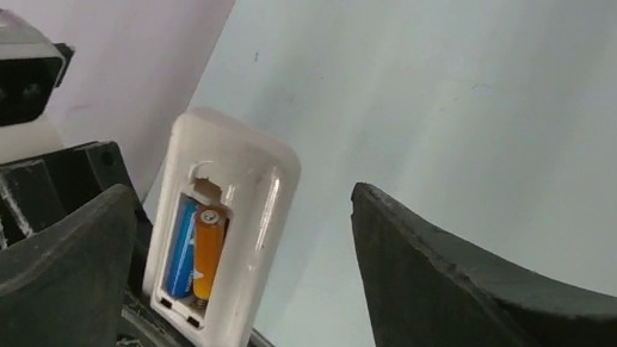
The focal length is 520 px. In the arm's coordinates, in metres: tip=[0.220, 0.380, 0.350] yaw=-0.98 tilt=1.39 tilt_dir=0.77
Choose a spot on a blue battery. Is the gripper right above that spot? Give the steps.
Blue battery: pixel (179, 247)
Going straight down, the gripper lands at: (560, 300)
Offset right in the picture ~ -0.047 m
Offset up in the picture ~ -0.006 m (measured parallel to the ground, though from here the point appears above the landing spot)
Picture right, in the arm's axes = (cos(yaw), sin(yaw)) = (cos(-0.98), sin(-0.98)) = (0.557, -0.830)
Picture up, in the arm's axes = (-sin(yaw), cos(yaw)) = (0.830, 0.557)
Move = offset right * picture right + offset up * picture up = -0.047 * (0.557, -0.830) + (-0.006) * (0.830, 0.557) = (-0.031, 0.036) m
Goal = tip + move = (0.220, 0.380) + (-0.031, 0.036) = (0.189, 0.416) m
Distance to move = sqrt((-0.031)**2 + 0.036**2) = 0.048 m
Lined up (within 0.02 m)? 0.048 >= 0.02, so no
